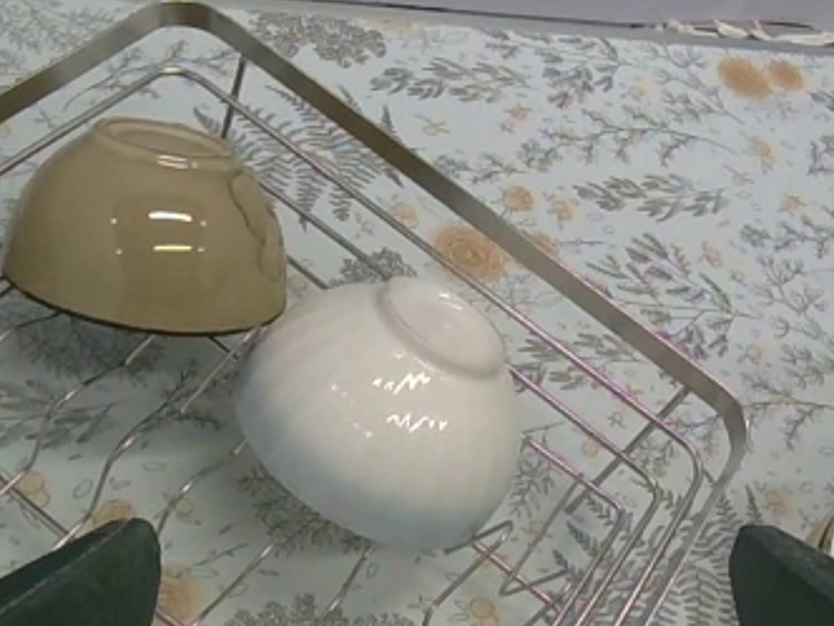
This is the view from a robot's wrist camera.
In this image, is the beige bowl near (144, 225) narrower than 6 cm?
no
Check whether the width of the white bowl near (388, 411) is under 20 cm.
yes
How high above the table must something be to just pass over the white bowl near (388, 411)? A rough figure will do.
12 cm
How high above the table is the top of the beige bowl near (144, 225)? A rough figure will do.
12 cm
